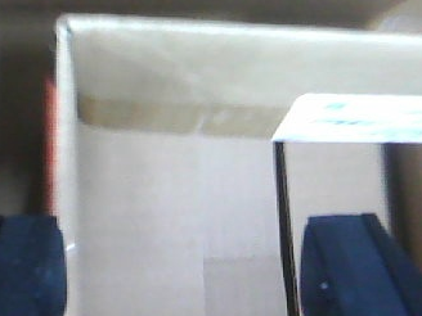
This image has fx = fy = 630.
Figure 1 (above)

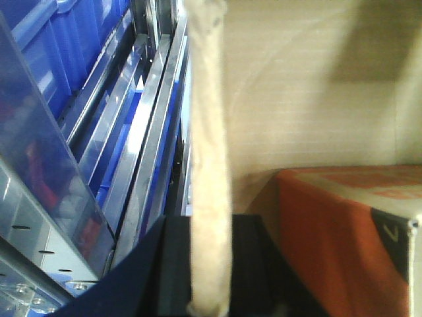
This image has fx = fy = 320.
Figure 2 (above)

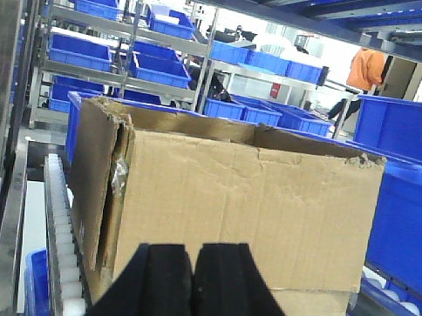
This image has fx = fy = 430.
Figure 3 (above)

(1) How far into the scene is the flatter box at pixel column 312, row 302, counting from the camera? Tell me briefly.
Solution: Around 0.510 m.
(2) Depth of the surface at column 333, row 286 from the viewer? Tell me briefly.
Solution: Close to 0.516 m.
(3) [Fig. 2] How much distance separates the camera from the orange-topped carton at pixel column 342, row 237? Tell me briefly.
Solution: 0.159 m, roughly.
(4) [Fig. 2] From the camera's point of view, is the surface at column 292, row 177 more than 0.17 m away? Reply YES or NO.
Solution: YES
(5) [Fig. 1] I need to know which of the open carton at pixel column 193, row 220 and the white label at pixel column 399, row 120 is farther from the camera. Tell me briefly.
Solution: The open carton is the farther one.
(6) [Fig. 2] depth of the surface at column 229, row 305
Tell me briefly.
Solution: It's 0.071 m away.
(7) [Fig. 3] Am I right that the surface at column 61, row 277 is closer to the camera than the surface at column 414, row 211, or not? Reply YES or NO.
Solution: YES
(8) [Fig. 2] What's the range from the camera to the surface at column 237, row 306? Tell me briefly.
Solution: Depth: 0.069 m.
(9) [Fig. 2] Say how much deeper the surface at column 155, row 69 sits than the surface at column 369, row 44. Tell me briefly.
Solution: I'd say 0.507 m.
